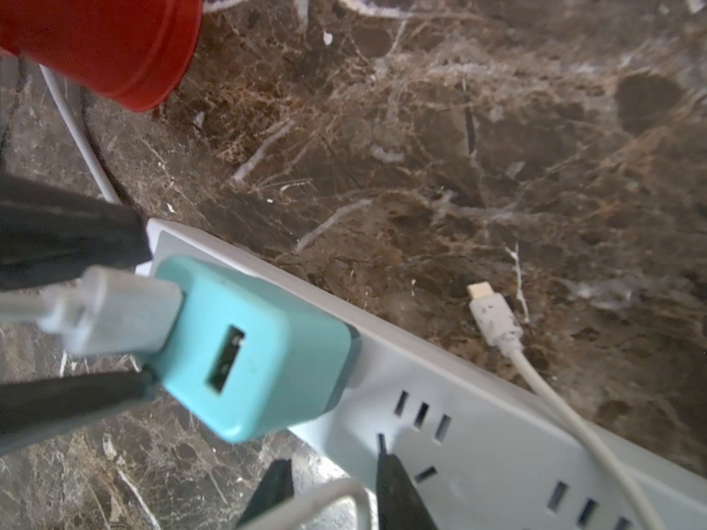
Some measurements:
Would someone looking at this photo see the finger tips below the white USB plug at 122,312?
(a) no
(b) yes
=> (b) yes
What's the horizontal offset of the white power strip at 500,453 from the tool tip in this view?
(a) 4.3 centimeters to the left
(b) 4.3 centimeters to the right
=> (b) 4.3 centimeters to the right
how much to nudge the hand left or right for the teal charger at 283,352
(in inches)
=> 0.4 inches to the left.
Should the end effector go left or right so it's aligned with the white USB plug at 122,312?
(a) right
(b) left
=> (b) left
